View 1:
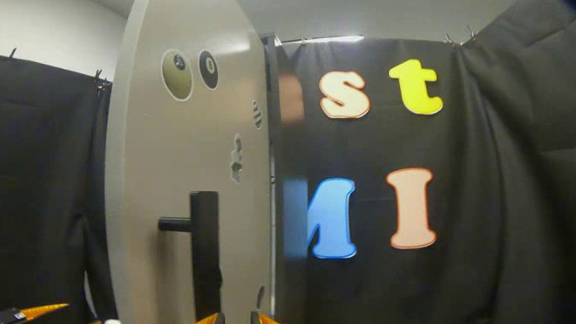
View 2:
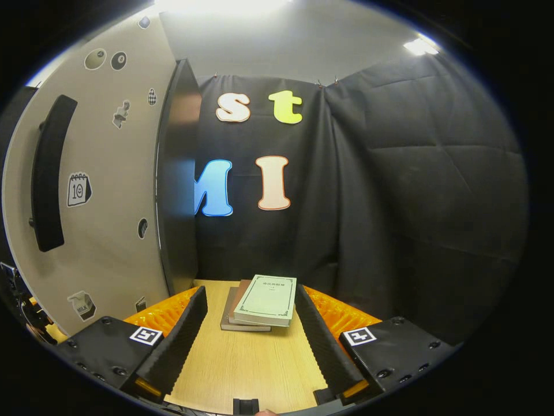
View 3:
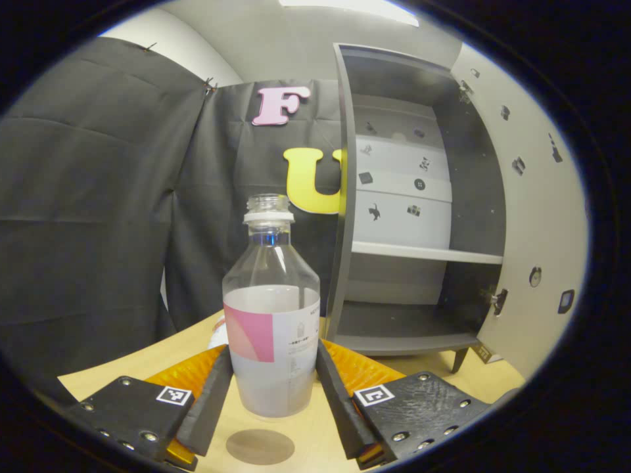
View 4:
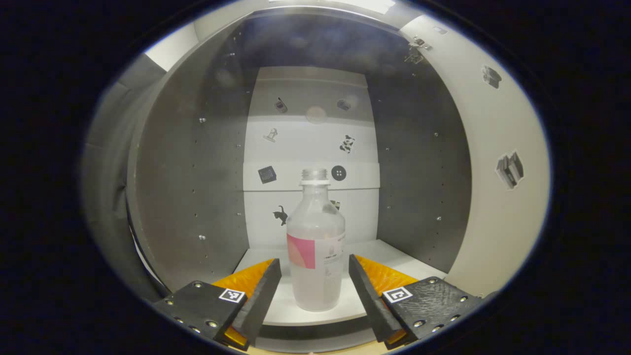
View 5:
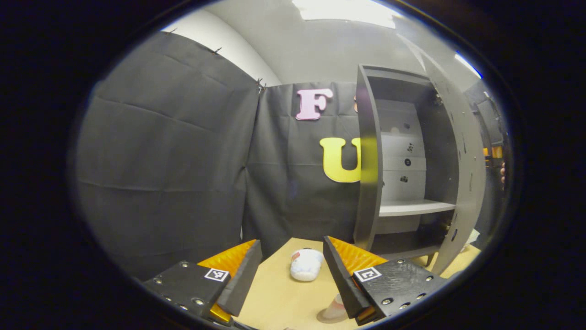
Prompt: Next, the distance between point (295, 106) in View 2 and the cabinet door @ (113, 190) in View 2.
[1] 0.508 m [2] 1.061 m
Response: 2

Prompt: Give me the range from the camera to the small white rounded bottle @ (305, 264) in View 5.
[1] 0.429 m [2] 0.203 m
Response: 1

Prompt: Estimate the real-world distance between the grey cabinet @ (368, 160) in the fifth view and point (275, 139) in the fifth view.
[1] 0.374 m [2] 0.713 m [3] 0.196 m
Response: 2

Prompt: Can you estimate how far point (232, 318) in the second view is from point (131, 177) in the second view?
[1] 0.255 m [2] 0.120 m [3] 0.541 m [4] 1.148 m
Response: 3

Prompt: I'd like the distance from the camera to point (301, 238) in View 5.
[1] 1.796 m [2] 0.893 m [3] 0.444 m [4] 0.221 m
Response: 2

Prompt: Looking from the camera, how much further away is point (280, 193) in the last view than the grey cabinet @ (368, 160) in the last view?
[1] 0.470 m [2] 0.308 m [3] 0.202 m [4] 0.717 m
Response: 1

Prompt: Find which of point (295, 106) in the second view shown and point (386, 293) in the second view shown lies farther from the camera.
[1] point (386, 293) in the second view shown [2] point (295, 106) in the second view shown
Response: 2

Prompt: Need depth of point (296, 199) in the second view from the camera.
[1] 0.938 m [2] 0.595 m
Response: 1

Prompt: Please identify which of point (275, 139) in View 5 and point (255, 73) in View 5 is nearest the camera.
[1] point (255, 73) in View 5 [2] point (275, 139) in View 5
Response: 2

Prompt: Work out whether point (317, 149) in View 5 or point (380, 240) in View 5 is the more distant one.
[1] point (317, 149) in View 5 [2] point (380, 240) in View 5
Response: 1

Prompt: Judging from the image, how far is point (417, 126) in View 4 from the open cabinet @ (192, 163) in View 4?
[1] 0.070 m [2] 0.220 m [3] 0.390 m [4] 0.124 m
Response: 3

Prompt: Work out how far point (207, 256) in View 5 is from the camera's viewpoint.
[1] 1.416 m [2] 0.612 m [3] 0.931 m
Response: 2

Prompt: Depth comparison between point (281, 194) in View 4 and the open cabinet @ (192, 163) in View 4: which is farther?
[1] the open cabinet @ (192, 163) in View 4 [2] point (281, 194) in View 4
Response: 2

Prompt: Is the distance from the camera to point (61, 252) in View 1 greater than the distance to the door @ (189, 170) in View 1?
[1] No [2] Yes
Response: 2

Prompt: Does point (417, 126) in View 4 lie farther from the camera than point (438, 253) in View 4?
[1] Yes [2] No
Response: 1

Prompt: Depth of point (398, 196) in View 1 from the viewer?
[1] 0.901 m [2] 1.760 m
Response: 1

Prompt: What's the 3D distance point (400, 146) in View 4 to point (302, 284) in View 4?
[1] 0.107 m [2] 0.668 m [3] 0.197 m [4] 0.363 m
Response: 4

